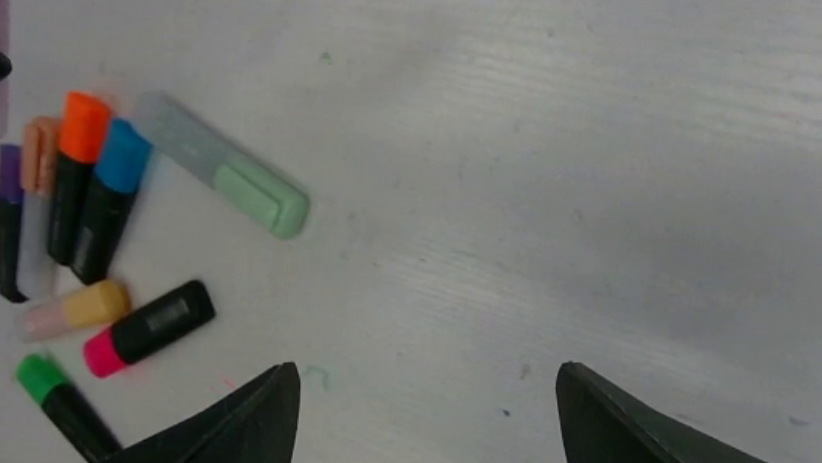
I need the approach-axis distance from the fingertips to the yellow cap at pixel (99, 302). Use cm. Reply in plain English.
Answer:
Looking down the gripper's axis, the fingertips are behind the yellow cap at pixel (99, 302) by 12.6 centimeters.
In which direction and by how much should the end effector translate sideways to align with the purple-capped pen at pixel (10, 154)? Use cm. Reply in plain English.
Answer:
The arm's lateral step to align the jaws with the purple-capped pen at pixel (10, 154) is 26.2 centimeters to the left.
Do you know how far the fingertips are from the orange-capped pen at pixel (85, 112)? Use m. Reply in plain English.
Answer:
Distance from the claw tips to the orange-capped pen at pixel (85, 112) is estimated at 0.281 meters.
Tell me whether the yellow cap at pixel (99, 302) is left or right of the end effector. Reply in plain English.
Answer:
Relative to the gripper, the yellow cap at pixel (99, 302) is on the left.
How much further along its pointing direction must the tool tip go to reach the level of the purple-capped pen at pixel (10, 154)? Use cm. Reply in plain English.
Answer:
The gripper's remaining advance to be level with the purple-capped pen at pixel (10, 154) is 21.4 centimeters.
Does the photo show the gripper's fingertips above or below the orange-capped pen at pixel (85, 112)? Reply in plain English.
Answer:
The gripper's fingertips appear below the orange-capped pen at pixel (85, 112) in the photo.
